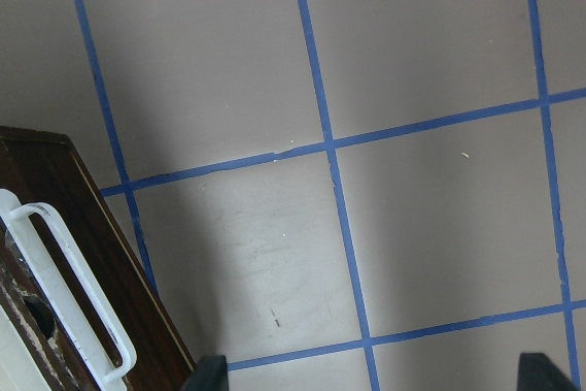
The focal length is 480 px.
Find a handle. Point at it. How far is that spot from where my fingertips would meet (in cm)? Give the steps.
Where the fingertips would meet: pixel (372, 362), depth ≈ 15.9 cm
Handle: pixel (14, 214), depth ≈ 39.0 cm
Forward = object depth - fingertip depth = 39.0 - 15.9 = 23.1 cm
Right of the fingertips ≈ -27.4 cm
Down from the fingertips ≈ -6.4 cm
Total distance = √(forward² + right² + down²) = √(23.1² + (-27.4)² + (-6.4)²) = 36.4 cm
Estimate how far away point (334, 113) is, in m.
0.531
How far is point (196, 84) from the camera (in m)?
0.528
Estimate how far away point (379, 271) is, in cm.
56.2
